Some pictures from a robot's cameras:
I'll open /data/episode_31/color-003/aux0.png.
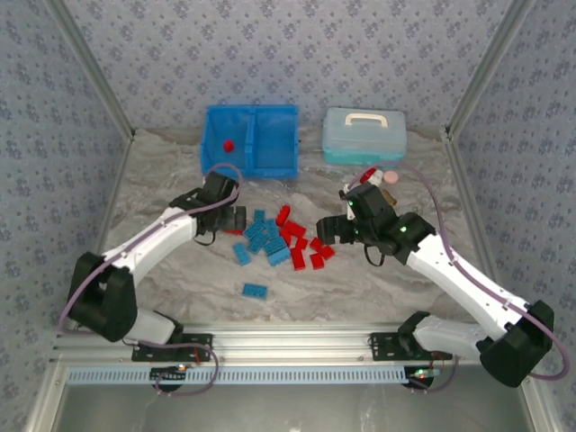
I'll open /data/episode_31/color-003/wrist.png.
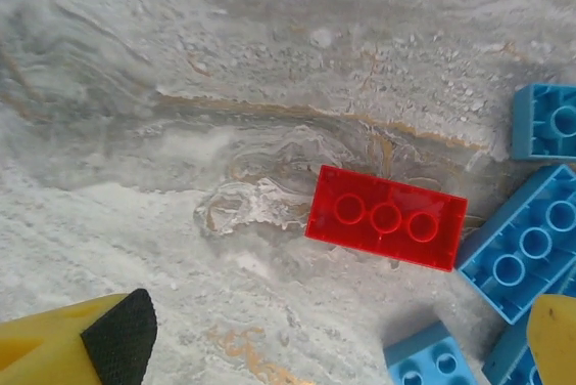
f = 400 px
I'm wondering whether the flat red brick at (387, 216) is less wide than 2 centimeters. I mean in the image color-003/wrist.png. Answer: No.
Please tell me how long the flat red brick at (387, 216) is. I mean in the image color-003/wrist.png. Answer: 6.4 centimeters.
